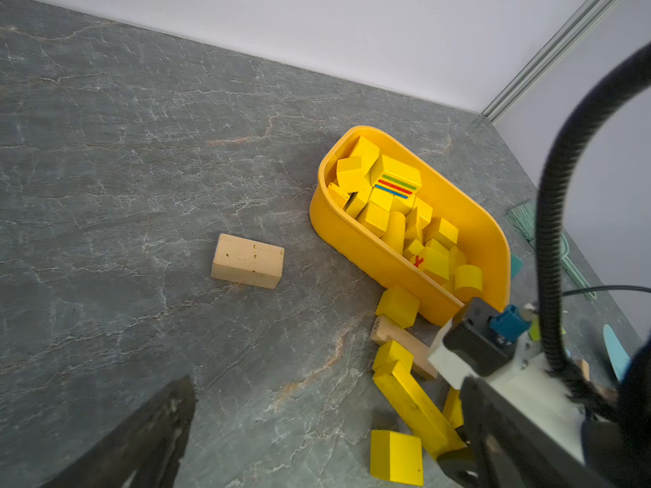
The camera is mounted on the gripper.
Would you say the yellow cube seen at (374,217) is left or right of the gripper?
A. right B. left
A.
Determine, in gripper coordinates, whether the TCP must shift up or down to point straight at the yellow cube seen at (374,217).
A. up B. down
B.
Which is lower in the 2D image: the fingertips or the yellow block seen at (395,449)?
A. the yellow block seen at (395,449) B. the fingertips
A.
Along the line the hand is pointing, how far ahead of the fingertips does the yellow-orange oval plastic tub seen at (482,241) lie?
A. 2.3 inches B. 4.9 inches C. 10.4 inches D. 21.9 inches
C.
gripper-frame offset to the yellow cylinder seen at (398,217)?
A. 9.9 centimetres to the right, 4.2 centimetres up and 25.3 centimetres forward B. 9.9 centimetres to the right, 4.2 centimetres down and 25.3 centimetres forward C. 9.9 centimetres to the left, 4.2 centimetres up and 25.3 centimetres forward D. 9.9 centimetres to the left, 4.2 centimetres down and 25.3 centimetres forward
B.
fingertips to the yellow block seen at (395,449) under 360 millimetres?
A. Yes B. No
A.
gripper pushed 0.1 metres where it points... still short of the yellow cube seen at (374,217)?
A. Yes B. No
A.
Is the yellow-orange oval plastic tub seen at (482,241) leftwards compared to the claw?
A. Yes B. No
B.
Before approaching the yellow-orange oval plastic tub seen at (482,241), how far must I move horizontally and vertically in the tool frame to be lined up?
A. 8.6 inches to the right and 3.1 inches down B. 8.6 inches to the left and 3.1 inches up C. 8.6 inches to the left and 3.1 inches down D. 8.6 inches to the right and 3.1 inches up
A.
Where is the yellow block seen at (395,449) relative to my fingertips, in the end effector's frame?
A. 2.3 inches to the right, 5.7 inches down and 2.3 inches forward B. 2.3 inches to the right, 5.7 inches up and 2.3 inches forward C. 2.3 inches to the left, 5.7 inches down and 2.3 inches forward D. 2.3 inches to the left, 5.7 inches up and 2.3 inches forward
A.
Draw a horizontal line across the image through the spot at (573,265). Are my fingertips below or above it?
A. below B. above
A.
